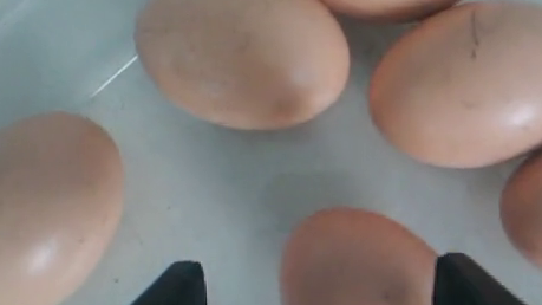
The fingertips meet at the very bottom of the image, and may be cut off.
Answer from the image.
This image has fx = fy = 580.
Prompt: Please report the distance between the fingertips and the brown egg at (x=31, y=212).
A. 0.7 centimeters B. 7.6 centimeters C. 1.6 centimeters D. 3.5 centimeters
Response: B. 7.6 centimeters

